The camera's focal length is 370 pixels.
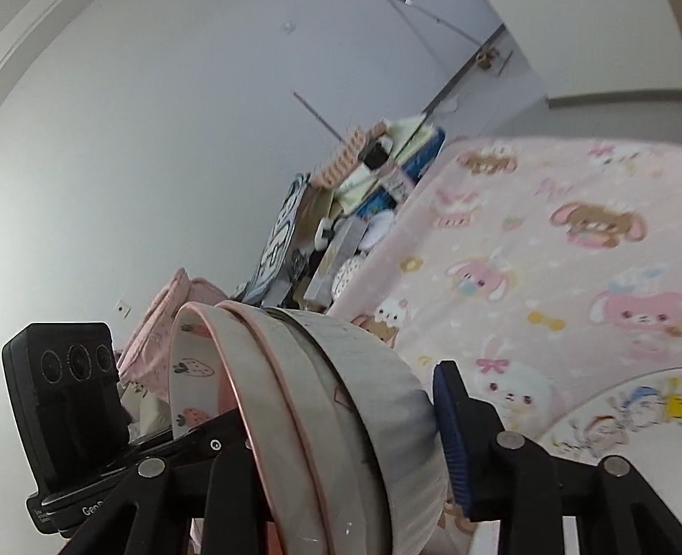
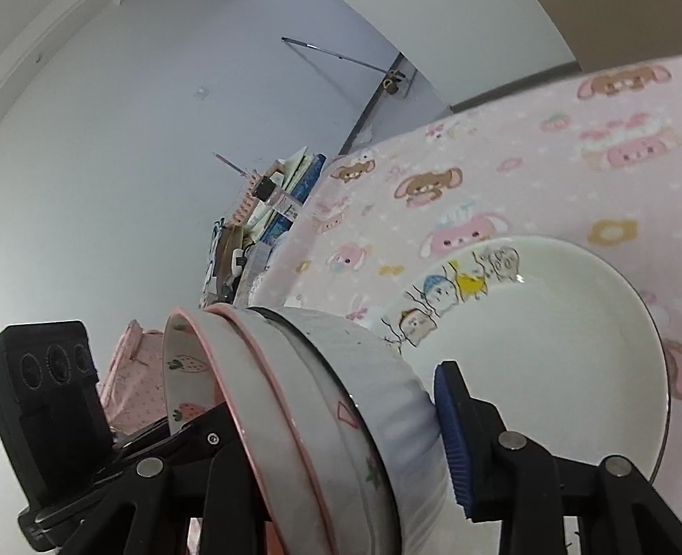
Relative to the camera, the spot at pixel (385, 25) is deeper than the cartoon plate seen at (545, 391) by 1387 millimetres.
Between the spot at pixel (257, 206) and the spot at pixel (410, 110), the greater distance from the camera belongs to the spot at pixel (410, 110).
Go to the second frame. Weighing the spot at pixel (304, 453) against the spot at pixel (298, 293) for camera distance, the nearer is the spot at pixel (304, 453).
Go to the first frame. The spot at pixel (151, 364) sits 551 millimetres from the camera.
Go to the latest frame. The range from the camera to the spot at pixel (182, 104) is 2256 millimetres.
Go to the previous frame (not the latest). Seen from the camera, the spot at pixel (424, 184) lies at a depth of 485 millimetres.
